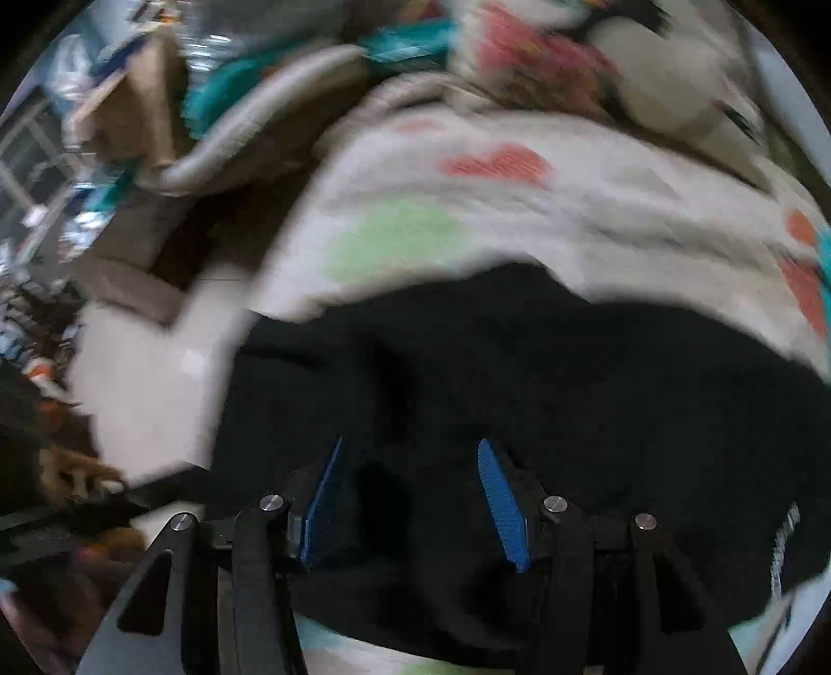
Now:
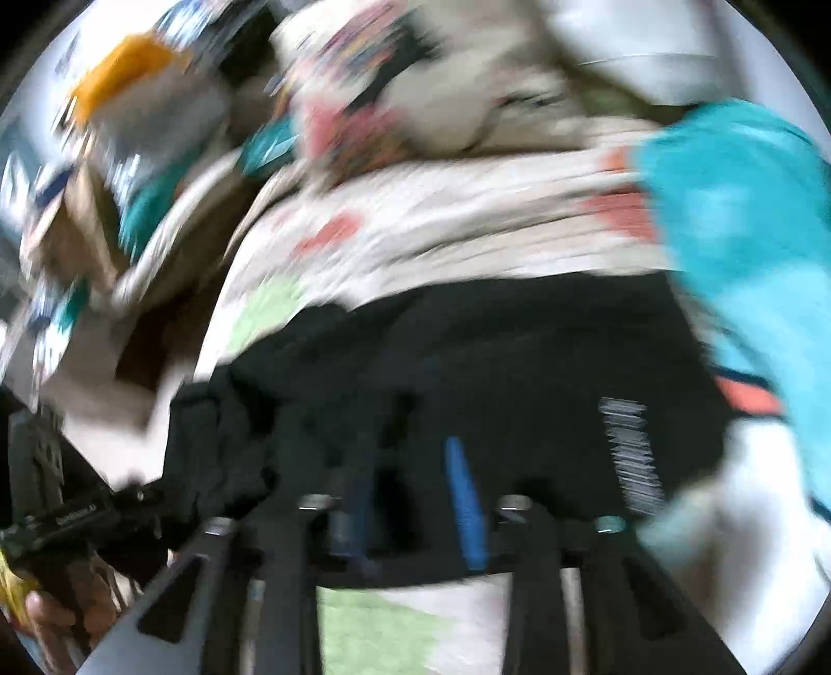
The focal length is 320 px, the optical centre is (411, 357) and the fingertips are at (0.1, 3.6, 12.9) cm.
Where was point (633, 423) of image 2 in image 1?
[788, 531]
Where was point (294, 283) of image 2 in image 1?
[449, 212]
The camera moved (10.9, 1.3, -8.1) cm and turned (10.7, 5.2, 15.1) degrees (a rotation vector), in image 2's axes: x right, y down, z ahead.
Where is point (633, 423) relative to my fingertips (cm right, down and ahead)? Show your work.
Match in image 1: (788, 531)
Lens distortion: too large to triangulate
Depth by eye ≈ 13.0 cm
Right of the camera ≈ 11.1 cm
Down from the camera ≈ 3.3 cm
Offset = (right, down, depth) - fingertips = (11.1, 3.3, 13.0) - (0.1, 3.6, 12.9) = (11.0, -0.3, 0.1) cm
Is that point where the fingertips would close? no
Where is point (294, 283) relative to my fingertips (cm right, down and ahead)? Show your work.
Match in image 1: (449, 212)
Lens distortion: too large to triangulate
Depth by eye ≈ 31.3 cm
Right of the camera ≈ -12.3 cm
Down from the camera ≈ -7.8 cm
Offset = (right, down, depth) - fingertips = (-12.3, -7.8, 31.3) - (0.1, 3.6, 12.9) = (-12.4, -11.4, 18.4) cm
Is that point where the fingertips would close? no
